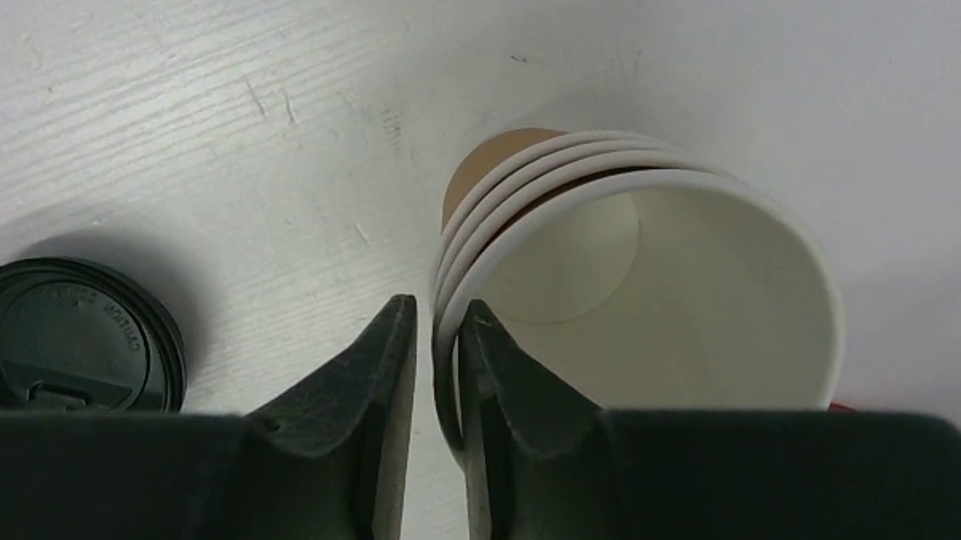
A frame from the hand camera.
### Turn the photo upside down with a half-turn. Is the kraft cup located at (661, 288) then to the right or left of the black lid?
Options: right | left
left

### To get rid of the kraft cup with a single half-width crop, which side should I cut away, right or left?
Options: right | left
right

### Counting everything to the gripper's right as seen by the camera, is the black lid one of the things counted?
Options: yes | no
no

